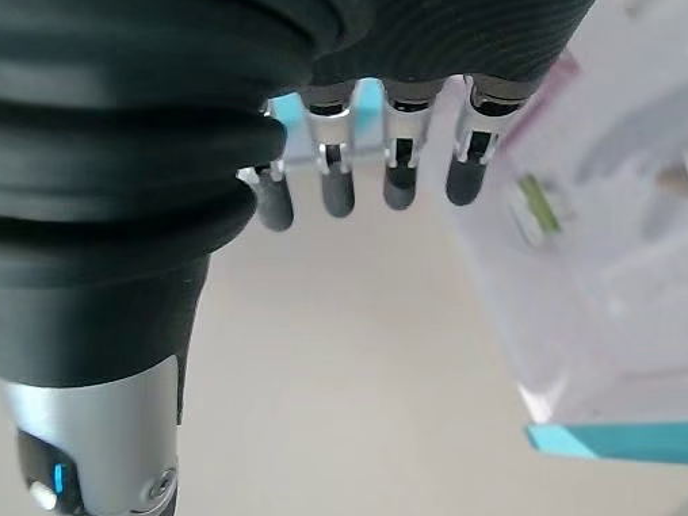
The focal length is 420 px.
The range from the camera to pixel (614,348) is 0.41 metres.
In the real scene, pixel (58,462) and pixel (595,52) are separated by 0.45 metres, point to point.
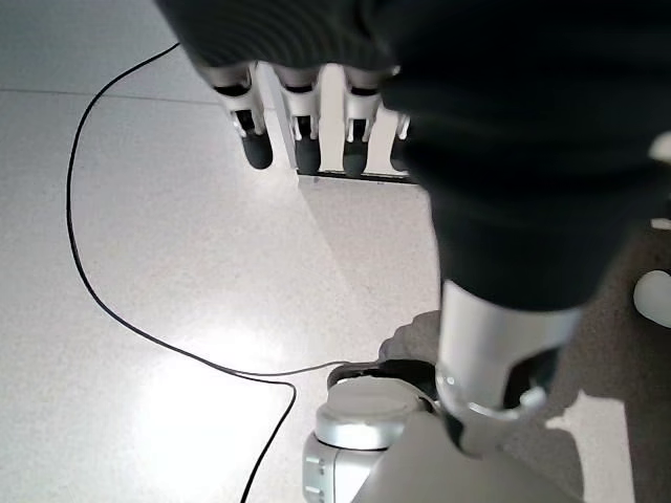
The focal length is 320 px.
The range from the camera to the pale floor at (157,315) is 0.59 metres.
In the real scene, pixel (326,199) and the pale floor at (157,315) are separated by 0.38 metres, point to point.
